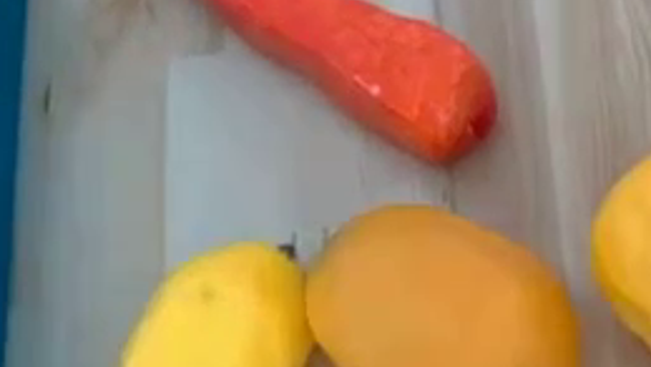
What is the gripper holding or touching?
No gripper is visible in the photo, so nothing can be seen being held or touched.
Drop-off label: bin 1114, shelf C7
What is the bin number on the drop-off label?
1114
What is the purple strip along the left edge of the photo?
The strip is blue, not purple; it's unclear what it is.
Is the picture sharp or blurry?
Somewhat blurry, with soft detail
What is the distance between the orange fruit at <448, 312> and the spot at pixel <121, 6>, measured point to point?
187mm
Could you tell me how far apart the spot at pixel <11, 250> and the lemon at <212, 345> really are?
107mm
